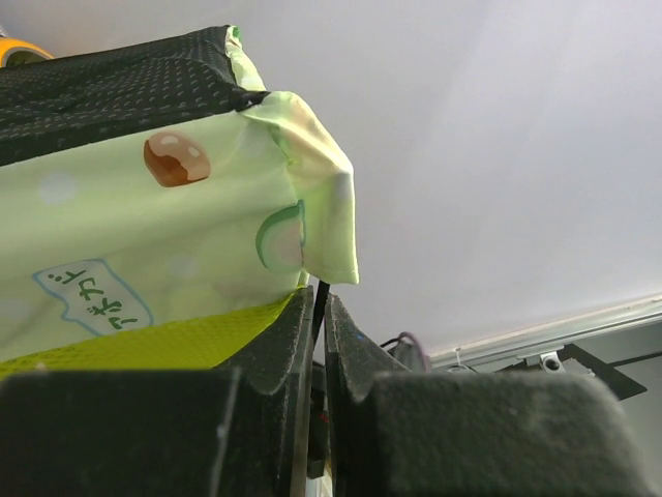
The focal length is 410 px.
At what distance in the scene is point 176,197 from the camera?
0.138 meters

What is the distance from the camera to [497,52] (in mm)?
570

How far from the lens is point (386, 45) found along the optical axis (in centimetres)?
57.2

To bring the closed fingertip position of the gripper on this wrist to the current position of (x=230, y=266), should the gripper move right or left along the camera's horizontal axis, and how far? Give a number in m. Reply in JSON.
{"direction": "left", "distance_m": 0.032}

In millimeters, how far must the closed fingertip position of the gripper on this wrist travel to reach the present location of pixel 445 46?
549

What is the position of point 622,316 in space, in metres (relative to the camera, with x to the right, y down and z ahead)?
(0.652, 0.139, 0.873)

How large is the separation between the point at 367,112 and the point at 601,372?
77.7 cm

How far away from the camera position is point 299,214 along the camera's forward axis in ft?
0.448

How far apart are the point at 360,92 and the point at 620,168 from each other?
460 millimetres

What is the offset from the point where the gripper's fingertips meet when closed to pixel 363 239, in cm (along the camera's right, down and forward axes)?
(7.8, -4.1, 61.4)

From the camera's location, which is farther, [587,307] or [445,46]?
[587,307]

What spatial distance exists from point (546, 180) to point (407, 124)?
26.9cm

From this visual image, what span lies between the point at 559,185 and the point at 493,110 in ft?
0.641

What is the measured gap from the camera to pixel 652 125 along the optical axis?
2.073 ft

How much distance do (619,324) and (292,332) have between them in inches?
39.94

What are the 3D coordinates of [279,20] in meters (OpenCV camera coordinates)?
(-0.061, -0.329, 0.571)

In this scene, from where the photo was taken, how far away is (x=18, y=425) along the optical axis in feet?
0.102

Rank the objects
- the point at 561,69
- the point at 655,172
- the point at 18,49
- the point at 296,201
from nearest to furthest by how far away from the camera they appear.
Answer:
1. the point at 296,201
2. the point at 18,49
3. the point at 561,69
4. the point at 655,172

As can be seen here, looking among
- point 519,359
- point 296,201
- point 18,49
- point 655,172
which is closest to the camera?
point 296,201

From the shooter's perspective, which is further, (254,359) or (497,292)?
(497,292)

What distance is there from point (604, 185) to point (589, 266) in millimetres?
188

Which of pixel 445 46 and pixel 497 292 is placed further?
pixel 497 292

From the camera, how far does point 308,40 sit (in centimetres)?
57.8

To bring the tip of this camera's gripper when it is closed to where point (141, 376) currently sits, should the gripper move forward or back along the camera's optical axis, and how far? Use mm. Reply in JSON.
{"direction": "back", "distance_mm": 115}

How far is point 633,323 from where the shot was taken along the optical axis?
33.88 inches

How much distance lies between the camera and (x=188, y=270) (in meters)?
0.147

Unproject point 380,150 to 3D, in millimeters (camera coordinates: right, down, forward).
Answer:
(93, -165, 659)
